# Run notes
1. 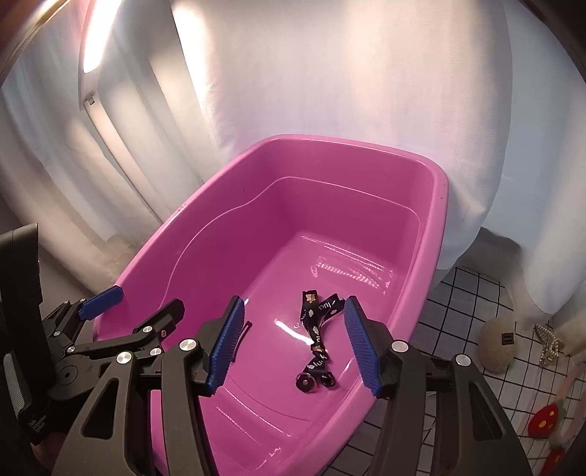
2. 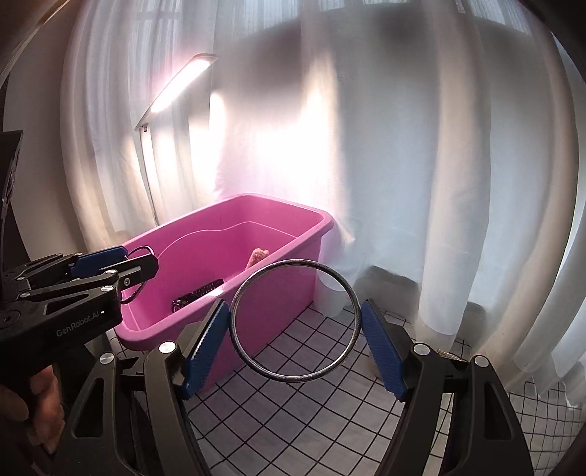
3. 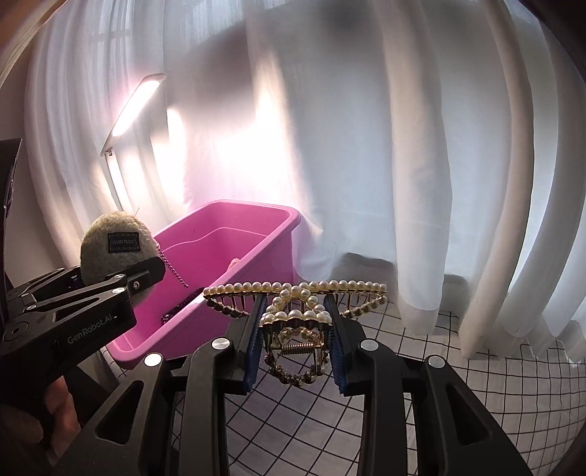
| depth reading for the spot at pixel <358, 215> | 37.1 cm |
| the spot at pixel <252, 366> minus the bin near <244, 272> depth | -19.4 cm |
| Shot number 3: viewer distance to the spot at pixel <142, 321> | 36.5 cm |
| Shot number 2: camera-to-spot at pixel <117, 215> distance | 49.4 cm |
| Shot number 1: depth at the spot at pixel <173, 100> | 27.8 cm |
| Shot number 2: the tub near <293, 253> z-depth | 28.3 cm |
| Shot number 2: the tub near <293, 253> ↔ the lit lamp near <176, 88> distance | 34.3 cm |
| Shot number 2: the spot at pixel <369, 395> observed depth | 27.0 cm |
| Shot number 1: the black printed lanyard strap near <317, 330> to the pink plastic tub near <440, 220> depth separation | 14.3 cm |
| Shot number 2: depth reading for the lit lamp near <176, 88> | 27.3 cm |
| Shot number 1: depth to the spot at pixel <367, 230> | 30.4 cm |
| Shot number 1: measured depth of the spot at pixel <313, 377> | 24.7 cm |
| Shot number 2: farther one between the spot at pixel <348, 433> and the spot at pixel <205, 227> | The spot at pixel <205, 227> |
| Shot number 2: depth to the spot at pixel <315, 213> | 37.7 cm |
